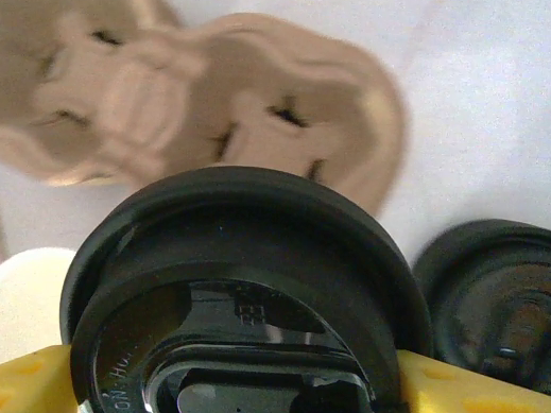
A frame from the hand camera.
From the camera's perspective, is 'to the left of the carrier @ <177, 106>' a wrong description of where the cup @ <17, 312> is? -> no
In a depth map where nearer surfaces are rendered brighter, which of the cup @ <17, 312> or the round black lid @ <240, 286> would appear brighter? -> the round black lid
From the camera's viewpoint, would 'go right of the round black lid @ <240, 286>' be a good hint for finding the cup @ <17, 312>? -> no
If you spun the picture half a turn, which of the carrier @ <177, 106> or the round black lid @ <240, 286> would sit lower in the frame? -> the carrier
If this were one lens of a stereo pair, which would show the larger disparity between left and right images: the round black lid @ <240, 286> or the carrier @ <177, 106>? -> the round black lid
